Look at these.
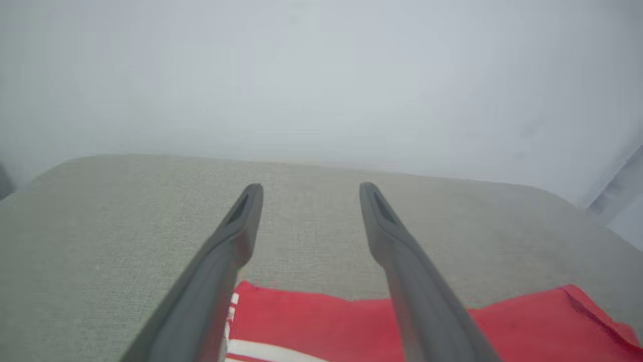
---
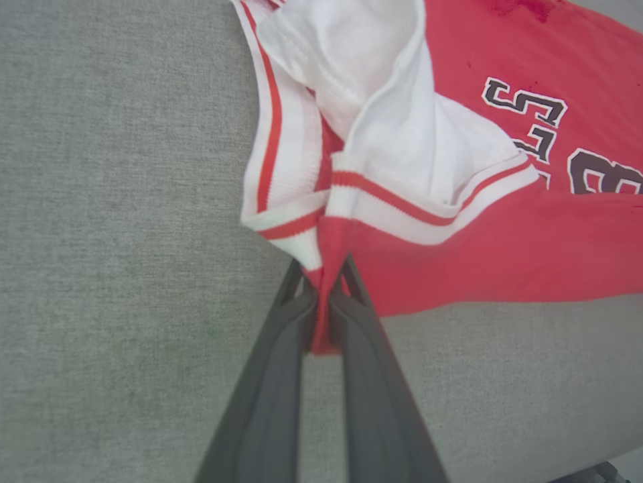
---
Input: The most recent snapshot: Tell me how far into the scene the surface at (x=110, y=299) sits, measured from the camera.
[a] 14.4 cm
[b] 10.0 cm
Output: [a] 14.4 cm
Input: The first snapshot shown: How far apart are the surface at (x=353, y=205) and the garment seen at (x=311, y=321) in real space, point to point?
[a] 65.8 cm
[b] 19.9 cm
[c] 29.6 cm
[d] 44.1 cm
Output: [b] 19.9 cm
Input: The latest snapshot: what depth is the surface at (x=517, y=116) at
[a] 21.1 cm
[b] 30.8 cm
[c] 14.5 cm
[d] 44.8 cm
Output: [a] 21.1 cm
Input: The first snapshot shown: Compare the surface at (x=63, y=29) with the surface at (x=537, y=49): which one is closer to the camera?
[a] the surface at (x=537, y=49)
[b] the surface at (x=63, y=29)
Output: [b] the surface at (x=63, y=29)
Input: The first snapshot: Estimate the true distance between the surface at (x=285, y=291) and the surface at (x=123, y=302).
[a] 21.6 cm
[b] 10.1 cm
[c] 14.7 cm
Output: [c] 14.7 cm
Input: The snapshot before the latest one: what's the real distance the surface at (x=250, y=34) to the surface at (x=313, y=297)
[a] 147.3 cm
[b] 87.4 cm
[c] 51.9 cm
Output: [c] 51.9 cm
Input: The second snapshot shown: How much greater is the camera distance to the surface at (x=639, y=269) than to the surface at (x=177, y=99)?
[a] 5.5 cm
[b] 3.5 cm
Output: [a] 5.5 cm
